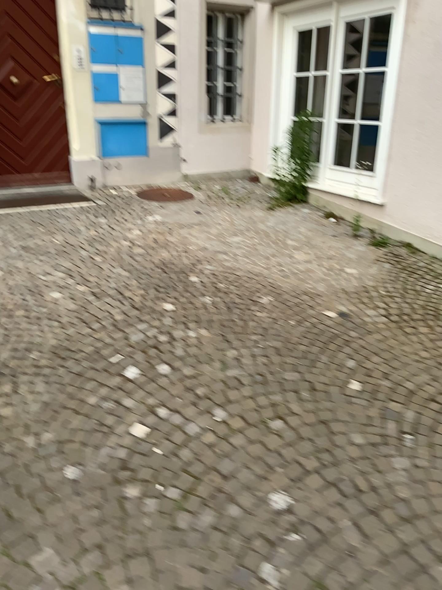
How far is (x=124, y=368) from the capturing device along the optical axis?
262cm

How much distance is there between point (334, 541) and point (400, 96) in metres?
3.82

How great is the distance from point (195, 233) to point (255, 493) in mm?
3004

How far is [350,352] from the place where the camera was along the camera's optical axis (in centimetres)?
287

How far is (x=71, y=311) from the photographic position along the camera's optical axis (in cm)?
313

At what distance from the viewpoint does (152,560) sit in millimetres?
1651

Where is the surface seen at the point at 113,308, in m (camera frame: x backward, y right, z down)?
(-3.18, -0.70, 0.10)

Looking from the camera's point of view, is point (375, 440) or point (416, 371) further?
point (416, 371)

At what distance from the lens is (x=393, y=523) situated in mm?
1810

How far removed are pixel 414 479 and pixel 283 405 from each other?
2.17 feet

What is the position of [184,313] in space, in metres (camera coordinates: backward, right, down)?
(-3.18, -0.24, 0.13)

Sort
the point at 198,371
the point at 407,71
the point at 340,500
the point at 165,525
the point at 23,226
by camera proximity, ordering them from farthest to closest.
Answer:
the point at 23,226 → the point at 407,71 → the point at 198,371 → the point at 340,500 → the point at 165,525

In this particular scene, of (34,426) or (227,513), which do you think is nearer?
(227,513)

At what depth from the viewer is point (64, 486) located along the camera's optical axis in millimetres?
1908

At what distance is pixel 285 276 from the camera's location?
3.79 meters

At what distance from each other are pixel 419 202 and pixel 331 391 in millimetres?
2522

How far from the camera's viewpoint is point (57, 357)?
269cm

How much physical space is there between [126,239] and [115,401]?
2183mm

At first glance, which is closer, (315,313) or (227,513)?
(227,513)

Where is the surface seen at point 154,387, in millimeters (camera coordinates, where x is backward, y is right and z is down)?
(-2490, -342, 474)

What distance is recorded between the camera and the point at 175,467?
202 cm

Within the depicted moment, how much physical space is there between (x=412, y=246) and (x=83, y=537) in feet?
12.3

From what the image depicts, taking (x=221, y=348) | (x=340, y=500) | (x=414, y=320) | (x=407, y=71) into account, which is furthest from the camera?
(x=407, y=71)
